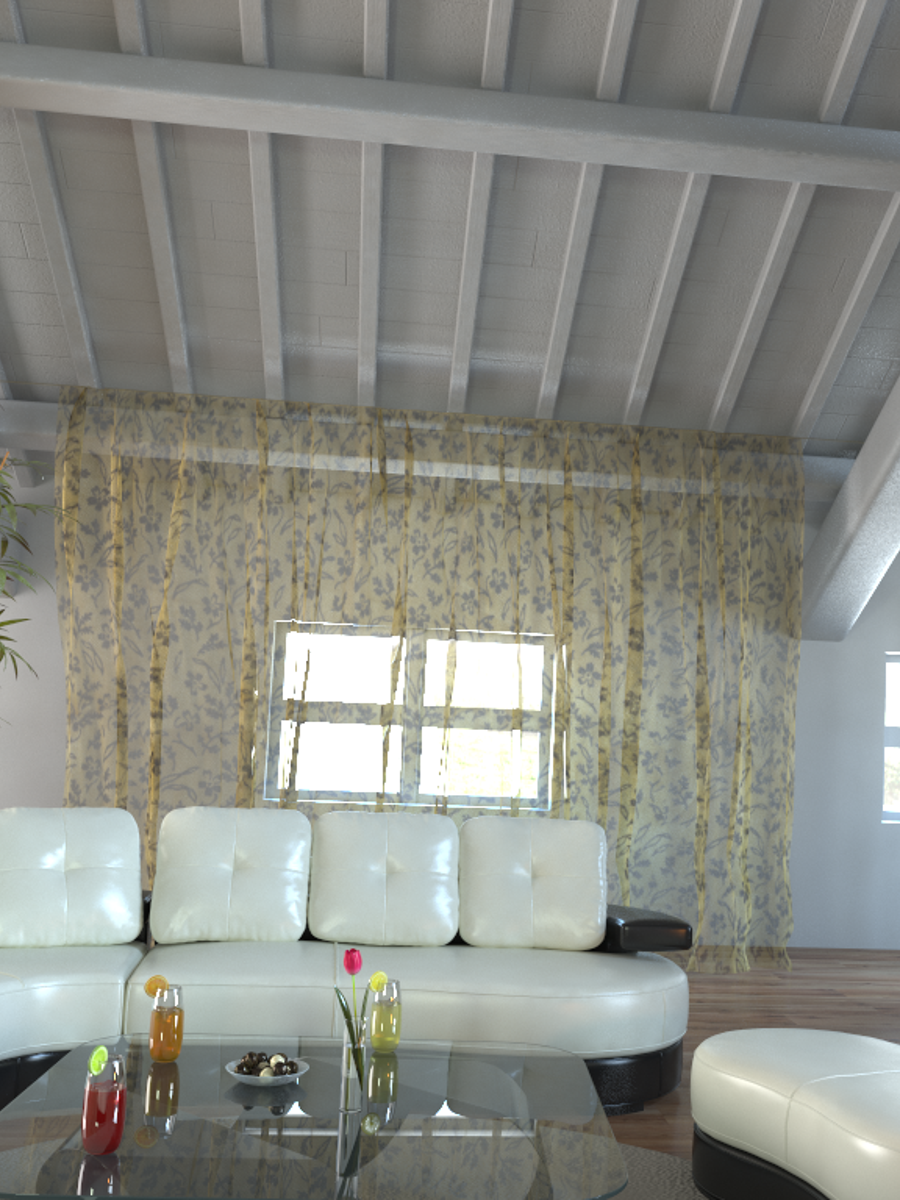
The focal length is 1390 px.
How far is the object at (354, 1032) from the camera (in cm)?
284.6
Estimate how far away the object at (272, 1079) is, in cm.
302.3
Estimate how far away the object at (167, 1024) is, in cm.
316.5
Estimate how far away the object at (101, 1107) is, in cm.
249.1
